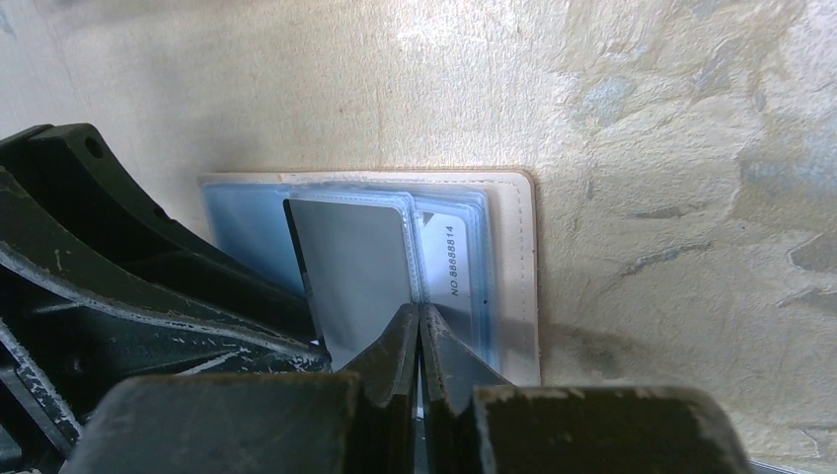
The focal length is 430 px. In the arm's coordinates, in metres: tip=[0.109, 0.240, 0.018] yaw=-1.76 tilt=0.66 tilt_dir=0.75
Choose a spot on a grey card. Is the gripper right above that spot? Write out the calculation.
Grey card: at (349, 234)
Going straight down, the gripper lands at: (439, 301)
Gap right in the image ≈ -0.034 m
Gap up in the image ≈ 0.022 m
Image right, in the arm's axes = (cos(yaw), sin(yaw)) = (cos(-1.76), sin(-1.76)) = (-0.188, -0.982)
Image up, in the arm's axes = (-sin(yaw), cos(yaw)) = (0.982, -0.188)
Move = gap right × image right + gap up × image up = -0.034 × (-0.188, -0.982) + 0.022 × (0.982, -0.188) = (0.028, 0.029) m
New position = tip + move = (0.109, 0.240) + (0.028, 0.029) = (0.137, 0.269) m
Length of the move = √(0.028² + 0.029²) = 0.040 m
Lined up (within 0.02 m)? 0.040 ≥ 0.02, so no
